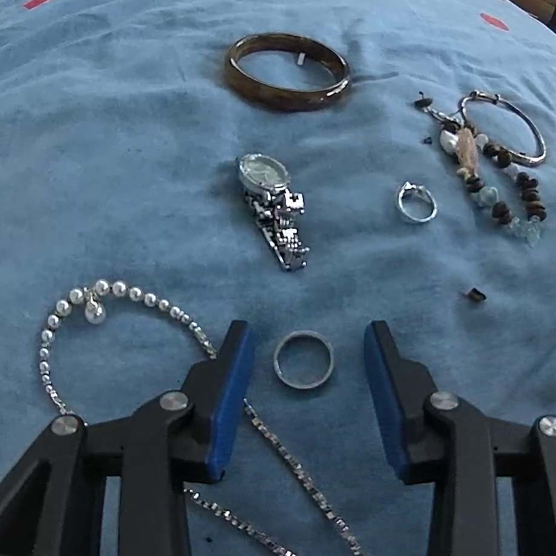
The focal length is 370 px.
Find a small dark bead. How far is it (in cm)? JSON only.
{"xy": [474, 294], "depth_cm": 13.9}
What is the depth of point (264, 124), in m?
0.17
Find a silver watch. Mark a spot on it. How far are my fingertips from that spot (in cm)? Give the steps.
Where the fingertips would meet: at (309, 329), depth ≈ 13.1 cm
Silver watch: at (276, 207), depth ≈ 15.0 cm
Forward = object depth − fingertip depth = 15.0 − 13.1 = 1.9 cm
Right of the fingertips ≈ -1.3 cm
Down from the fingertips ≈ -4.5 cm
Straight-line distance = √(forward² + right² + down²) = √(1.9² + (-1.3)² + (-4.5)²) = 5.1 cm
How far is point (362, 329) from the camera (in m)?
0.13
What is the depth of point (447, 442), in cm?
6.4
